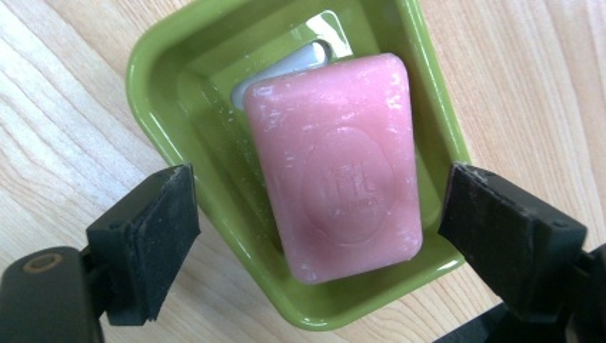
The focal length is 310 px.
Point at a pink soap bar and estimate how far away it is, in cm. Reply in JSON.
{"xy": [335, 172], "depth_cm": 8.0}
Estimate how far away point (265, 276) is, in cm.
11.7
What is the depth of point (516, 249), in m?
0.067
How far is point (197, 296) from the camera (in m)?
0.158
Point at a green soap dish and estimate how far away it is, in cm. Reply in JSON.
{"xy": [153, 93], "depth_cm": 9.4}
